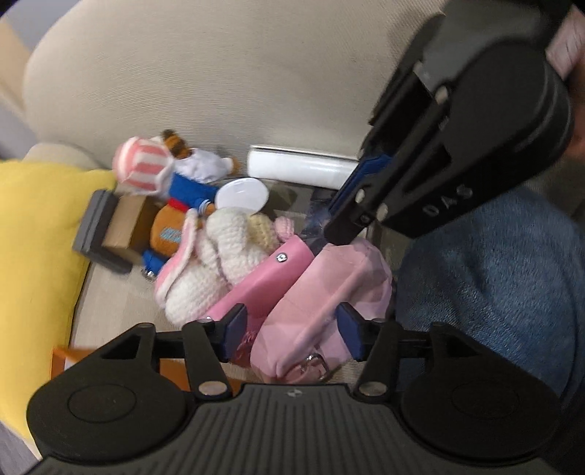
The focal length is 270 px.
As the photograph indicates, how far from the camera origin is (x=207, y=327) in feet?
0.321

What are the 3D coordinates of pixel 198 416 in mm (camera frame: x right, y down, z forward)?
(-21, 37, 47)

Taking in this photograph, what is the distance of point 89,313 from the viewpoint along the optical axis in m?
0.217

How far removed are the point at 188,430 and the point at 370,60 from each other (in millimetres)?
215

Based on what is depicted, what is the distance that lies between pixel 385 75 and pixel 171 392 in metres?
0.212

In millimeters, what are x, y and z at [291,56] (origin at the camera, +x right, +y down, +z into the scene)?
(-6, -156, 188)

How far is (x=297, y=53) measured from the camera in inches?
7.20

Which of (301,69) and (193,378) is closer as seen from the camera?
(193,378)

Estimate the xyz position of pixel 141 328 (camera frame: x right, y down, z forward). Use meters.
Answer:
(-0.057, 0.031, 0.084)

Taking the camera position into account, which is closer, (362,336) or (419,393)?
(419,393)

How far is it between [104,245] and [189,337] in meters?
0.196

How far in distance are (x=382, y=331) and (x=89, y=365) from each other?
3.84 inches

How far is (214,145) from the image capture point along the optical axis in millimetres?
289

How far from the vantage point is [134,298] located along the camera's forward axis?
0.700ft

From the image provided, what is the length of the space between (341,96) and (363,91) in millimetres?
21

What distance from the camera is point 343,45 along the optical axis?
15.6 cm

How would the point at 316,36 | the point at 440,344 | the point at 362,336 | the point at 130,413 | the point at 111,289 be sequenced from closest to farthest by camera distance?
the point at 130,413 < the point at 440,344 < the point at 362,336 < the point at 316,36 < the point at 111,289

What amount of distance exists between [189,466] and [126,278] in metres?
0.238

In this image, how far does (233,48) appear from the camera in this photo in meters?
0.196

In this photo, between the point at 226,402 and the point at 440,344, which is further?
the point at 440,344

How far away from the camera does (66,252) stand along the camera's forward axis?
219 millimetres

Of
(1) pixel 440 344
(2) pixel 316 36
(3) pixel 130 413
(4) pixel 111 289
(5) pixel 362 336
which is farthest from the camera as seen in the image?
(4) pixel 111 289

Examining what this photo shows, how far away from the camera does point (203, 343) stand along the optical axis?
0.270ft
